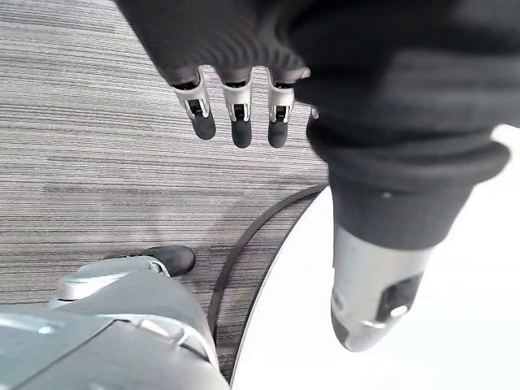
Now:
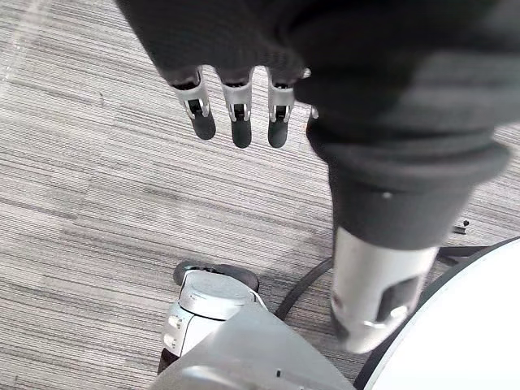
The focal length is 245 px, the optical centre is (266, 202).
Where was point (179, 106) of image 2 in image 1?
[63, 91]
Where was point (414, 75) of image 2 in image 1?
on the gripper
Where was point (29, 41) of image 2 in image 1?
out of view
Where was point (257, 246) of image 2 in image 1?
[186, 222]
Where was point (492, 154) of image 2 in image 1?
on the gripper
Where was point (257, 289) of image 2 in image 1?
[193, 262]
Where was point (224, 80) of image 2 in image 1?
on the gripper
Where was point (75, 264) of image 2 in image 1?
out of view
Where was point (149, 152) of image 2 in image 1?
[39, 147]
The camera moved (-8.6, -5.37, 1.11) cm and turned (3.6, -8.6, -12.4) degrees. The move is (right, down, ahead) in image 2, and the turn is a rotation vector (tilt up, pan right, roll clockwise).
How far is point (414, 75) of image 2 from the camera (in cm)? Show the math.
Match in image 1: it moves with the camera, so can't triangulate
Estimated depth ≈ 4.4 cm
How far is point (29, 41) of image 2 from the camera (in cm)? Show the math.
Match in image 1: out of view, so can't triangulate
Estimated depth ≈ 57.1 cm
